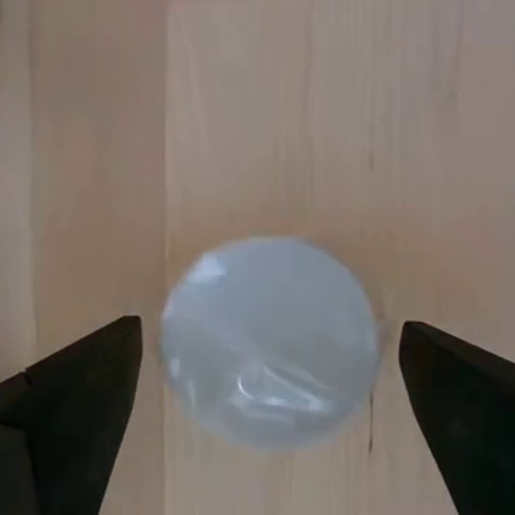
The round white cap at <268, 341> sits 2 cm from the gripper's fingertips.
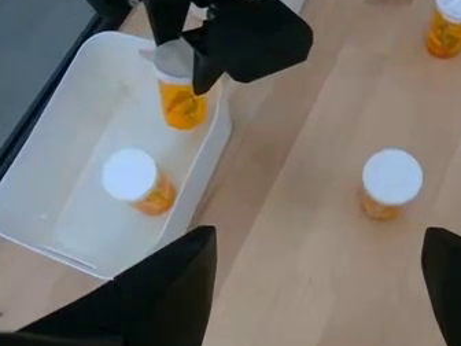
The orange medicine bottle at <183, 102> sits 29 cm from the gripper's fingertips.
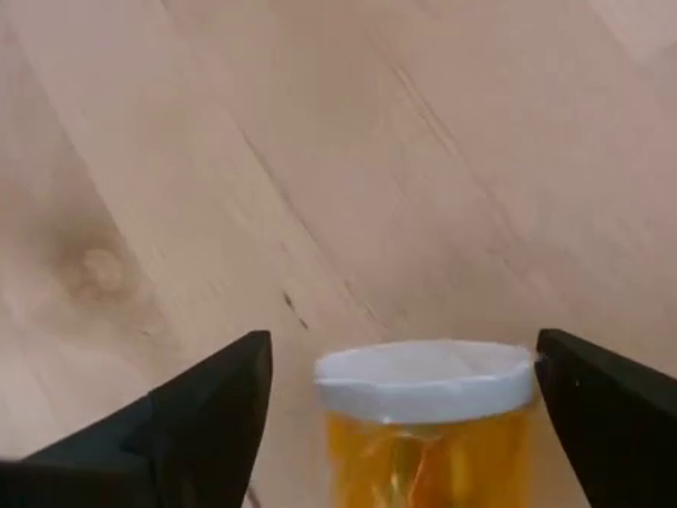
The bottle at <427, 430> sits 2 cm from the gripper's fingertips.
